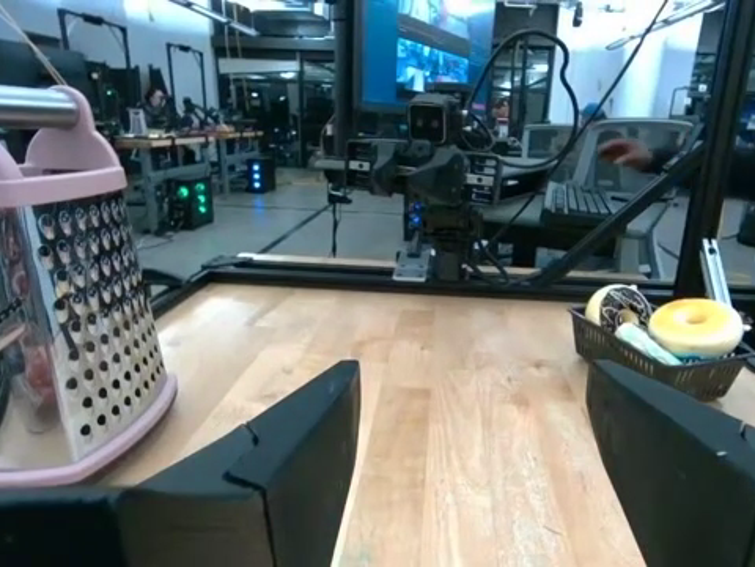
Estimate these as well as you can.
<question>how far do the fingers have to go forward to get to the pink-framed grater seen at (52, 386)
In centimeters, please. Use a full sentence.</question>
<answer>The fingertips would come level with the pink-framed grater seen at (52, 386) after a forward move of 17.9cm.</answer>
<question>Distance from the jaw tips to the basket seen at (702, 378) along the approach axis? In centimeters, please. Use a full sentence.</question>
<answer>Measured along the approach axis, the fingertips are short of the basket seen at (702, 378) by 32.1cm.</answer>
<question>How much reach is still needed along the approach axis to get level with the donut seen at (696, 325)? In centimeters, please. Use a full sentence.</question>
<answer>Ignoring sideways offset, the donut seen at (696, 325) is ahead of the fingertips along the tool axis by 34.7cm.</answer>
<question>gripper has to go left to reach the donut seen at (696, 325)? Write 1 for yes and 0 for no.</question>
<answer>0</answer>
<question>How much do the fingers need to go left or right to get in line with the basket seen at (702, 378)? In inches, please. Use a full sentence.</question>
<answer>Measured left/right from the fingertips, the basket seen at (702, 378) sits 9.7in to the right.</answer>
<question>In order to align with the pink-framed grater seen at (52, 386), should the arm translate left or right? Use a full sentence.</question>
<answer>In the photo, the pink-framed grater seen at (52, 386) is found to the left of the gripper.</answer>
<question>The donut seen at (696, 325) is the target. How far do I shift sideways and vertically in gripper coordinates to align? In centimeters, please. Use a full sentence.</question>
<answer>It's 24.6cm to the right and 14.2cm down in the gripper's frame.</answer>
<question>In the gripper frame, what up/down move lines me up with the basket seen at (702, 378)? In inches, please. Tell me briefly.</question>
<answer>It's 7.3in down in the gripper's frame.</answer>
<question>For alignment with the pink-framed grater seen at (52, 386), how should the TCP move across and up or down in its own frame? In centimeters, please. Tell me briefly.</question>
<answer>It's 24.5cm to the left and 11.1cm down.</answer>
